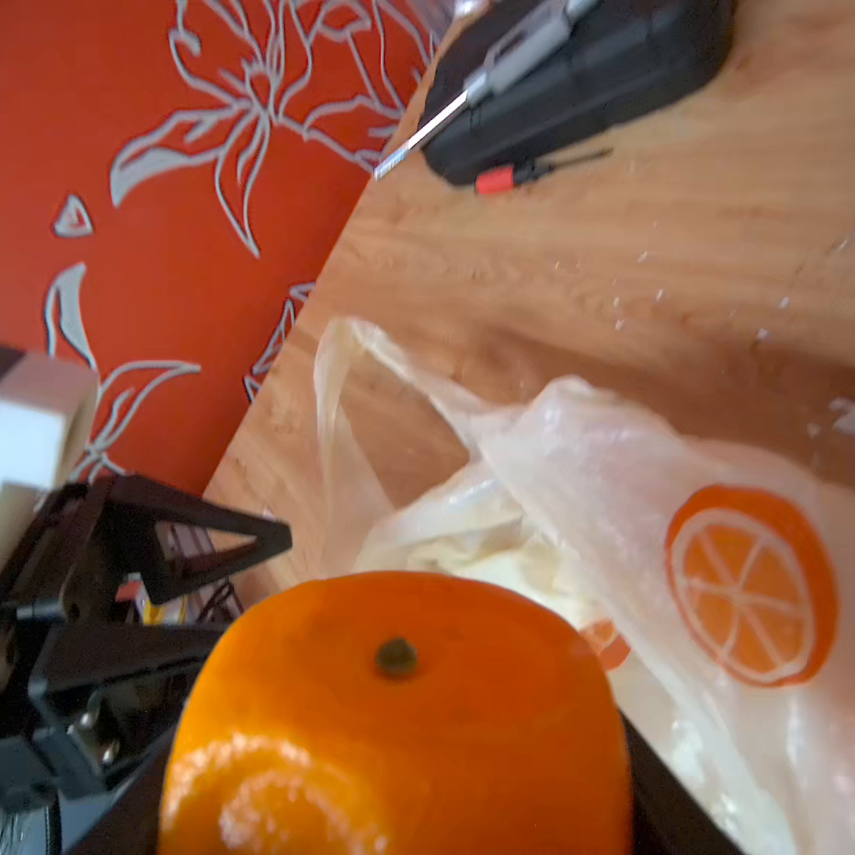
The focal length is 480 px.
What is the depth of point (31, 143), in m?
0.483
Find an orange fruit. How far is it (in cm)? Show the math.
Pixel: (402, 715)
Opposite edges: (183, 714), (618, 714)
Apparent size = 618 − 183 = 435 px
Real size ≈ 5.8 cm
Depth = focal length × real size ÷ apparent size = 480 × 5.8 ÷ 435 = 6.4 cm
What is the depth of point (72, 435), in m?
0.147
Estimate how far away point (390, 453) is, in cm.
42.5
